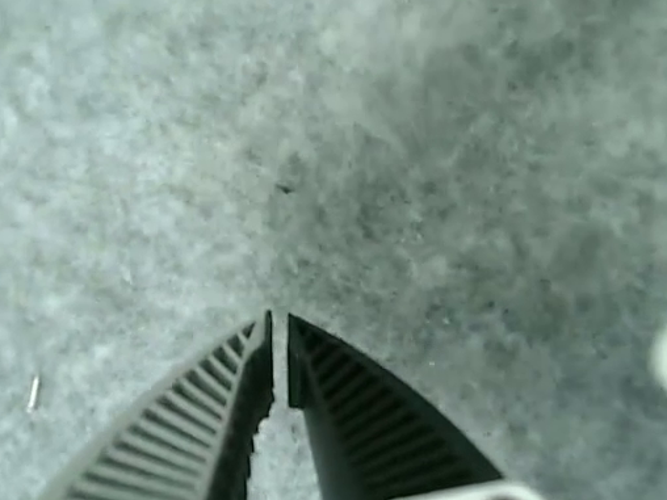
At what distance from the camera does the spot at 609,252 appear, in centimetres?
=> The depth is 11.5 centimetres.
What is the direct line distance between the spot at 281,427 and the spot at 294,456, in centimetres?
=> Just about 0.7 centimetres.
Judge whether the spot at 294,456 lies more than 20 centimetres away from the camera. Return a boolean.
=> false
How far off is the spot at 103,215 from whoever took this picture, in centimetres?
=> It's about 13.5 centimetres away.
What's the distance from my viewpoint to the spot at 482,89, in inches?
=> It's about 4.5 inches away.
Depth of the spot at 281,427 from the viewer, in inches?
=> That's 5.0 inches.
